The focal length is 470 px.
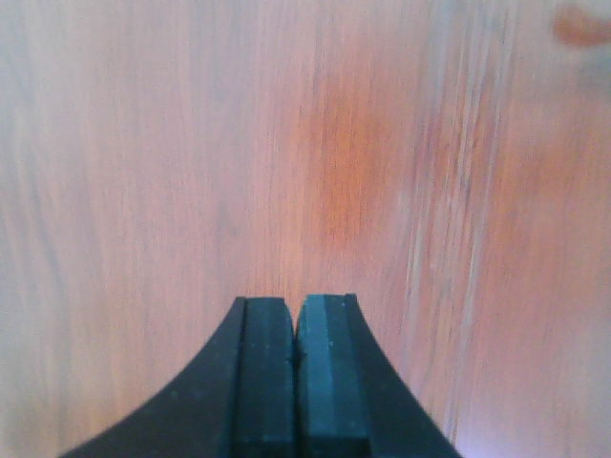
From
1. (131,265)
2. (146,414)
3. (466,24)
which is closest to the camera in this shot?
(146,414)

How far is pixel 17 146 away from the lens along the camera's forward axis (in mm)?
301

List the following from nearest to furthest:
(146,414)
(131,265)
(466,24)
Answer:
(146,414) < (466,24) < (131,265)

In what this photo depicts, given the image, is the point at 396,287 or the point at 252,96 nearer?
the point at 252,96

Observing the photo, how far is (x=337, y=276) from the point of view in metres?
0.371

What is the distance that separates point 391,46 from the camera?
280 millimetres

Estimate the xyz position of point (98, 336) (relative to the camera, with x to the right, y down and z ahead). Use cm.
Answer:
(-14.3, 9.3, 34.7)

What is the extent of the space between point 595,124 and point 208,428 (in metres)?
0.372

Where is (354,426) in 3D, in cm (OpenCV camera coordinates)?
(0.9, 3.1, 6.8)

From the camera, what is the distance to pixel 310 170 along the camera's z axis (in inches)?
12.56

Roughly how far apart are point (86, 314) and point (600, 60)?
0.395 meters

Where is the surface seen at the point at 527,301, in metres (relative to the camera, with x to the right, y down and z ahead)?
(0.178, 0.070, 0.365)

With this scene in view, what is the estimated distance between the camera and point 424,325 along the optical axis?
1.228 feet

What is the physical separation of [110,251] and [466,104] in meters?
0.261

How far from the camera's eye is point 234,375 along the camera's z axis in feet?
0.252

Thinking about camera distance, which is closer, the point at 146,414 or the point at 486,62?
the point at 146,414

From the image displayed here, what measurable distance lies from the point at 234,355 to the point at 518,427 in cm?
39.8

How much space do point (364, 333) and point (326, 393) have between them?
1.9 cm

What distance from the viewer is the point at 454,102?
30.9cm

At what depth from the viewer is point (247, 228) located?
0.348 m

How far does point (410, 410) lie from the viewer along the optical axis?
0.071 meters

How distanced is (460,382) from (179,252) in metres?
0.250

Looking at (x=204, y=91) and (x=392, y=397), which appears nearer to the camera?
(x=392, y=397)
